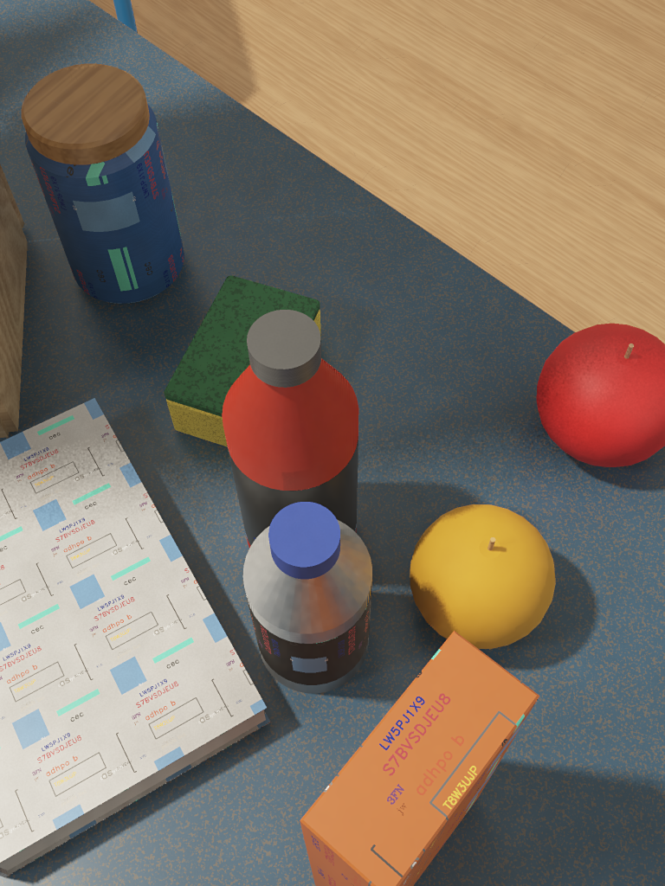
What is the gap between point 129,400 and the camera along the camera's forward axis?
597 millimetres

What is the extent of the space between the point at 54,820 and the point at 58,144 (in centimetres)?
34.2

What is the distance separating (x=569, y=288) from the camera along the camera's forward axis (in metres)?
1.778

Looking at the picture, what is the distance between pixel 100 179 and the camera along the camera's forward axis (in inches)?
21.12

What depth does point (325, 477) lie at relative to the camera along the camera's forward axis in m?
0.439

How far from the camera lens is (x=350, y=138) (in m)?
1.983

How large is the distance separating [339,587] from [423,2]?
6.835 ft

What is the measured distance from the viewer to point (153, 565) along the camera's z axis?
1.679 feet

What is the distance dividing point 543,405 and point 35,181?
1.306 ft

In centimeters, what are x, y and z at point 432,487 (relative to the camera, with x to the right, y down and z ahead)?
(5.8, 2.6, 56.4)

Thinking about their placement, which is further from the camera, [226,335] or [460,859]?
[226,335]

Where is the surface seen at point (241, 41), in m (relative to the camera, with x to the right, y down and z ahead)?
(-0.201, -0.882, 2.139)

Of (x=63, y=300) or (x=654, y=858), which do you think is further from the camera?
(x=63, y=300)

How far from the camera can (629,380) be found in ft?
1.680

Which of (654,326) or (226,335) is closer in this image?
(226,335)

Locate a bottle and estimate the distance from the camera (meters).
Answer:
(291, 426), 0.413 meters

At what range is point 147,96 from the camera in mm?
737

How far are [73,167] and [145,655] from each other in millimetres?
266
